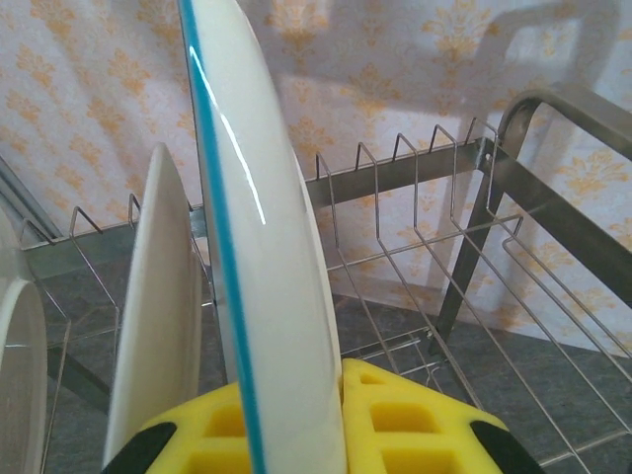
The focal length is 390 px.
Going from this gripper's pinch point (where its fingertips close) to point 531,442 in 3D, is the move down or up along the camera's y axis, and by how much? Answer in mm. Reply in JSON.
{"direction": "down", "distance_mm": 216}

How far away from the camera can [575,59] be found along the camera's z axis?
0.301 meters

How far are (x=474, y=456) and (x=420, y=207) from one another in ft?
1.369

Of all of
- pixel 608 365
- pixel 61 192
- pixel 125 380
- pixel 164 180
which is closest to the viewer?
pixel 125 380

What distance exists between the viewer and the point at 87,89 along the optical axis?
18.93 inches

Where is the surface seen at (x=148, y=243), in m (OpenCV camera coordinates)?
(-0.038, 0.002, 0.085)

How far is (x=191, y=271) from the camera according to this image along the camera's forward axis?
115 millimetres

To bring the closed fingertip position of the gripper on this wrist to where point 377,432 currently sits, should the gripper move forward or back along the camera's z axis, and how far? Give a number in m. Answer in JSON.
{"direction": "back", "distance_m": 0.029}

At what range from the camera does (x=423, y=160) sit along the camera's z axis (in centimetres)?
28.8

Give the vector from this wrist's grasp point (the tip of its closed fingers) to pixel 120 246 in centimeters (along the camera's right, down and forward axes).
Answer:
(-13.1, -2.7, 15.8)

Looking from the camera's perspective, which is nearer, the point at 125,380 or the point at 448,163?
the point at 125,380

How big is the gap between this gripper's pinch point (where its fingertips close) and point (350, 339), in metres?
0.494

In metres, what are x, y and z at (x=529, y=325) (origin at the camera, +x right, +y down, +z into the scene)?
(0.296, 0.129, 0.540)

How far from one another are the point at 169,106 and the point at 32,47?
180mm

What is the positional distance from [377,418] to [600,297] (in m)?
0.521

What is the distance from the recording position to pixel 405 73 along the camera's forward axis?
1.146ft

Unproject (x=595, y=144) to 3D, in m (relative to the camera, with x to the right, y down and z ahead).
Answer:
(0.247, -0.080, 0.342)

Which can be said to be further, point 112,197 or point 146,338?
point 112,197

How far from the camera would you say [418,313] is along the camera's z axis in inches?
23.28

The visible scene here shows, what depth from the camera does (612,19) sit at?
27.7 centimetres

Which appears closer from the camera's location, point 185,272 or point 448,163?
point 185,272

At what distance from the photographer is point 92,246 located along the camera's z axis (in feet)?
0.798

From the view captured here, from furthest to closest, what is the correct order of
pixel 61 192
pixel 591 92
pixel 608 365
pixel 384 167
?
pixel 61 192 > pixel 608 365 > pixel 384 167 > pixel 591 92

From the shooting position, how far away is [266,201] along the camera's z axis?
0.055 meters

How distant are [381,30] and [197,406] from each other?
0.340m

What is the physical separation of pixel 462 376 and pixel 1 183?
0.795 metres

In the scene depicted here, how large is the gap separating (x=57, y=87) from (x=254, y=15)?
0.312m
